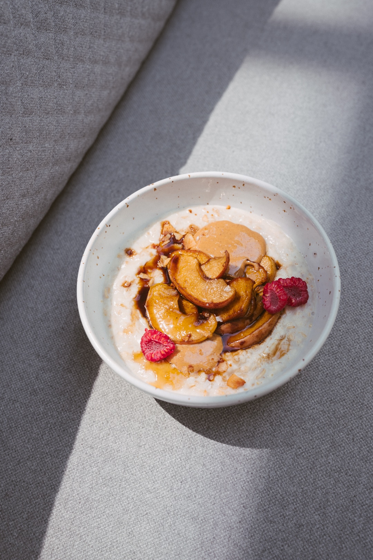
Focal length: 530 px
Prompt: Looking at this photo, would you say the white speckled bowl at <182, 198> is nearer to the camera than the raspberry at <156, 345>? (Y/N)
Response: N

Prompt: Looking at this photo, would you say the apple slice with red skin at <198, 283> is nearer to the camera than the spot at pixel <63, 353>? (Y/N)
Response: Y

Prompt: Looking at this photo, would you say the caramelized apple slice at <175, 318> is nearer to the camera than the spot at pixel <345, 88>? (Y/N)
Response: Y

Prompt: camera to the spot at pixel <117, 269> distance pls
A rough figure will do.
Response: The spot at pixel <117, 269> sits about 37 centimeters away.

Prompt: Tell me the distance from the camera to the spot at pixel <294, 463>. A rough figure will do.
Response: Roughly 35 centimeters.

Prompt: The spot at pixel <345, 88> and the raspberry at <156, 345>: distance? A rough figure will do.
Response: Approximately 31 centimeters.

Prompt: How far apart are the caramelized apple slice at <175, 318> and the white speckled bowl at <182, 198> in real space, point to point? A rough figure will do.
Response: About 9 centimeters apart.

Prompt: Measure the straight-line distance from the apple slice with red skin at <198, 283> to the spot at pixel <117, 269>. A rough figure will do.
Response: They're about 7 centimeters apart.

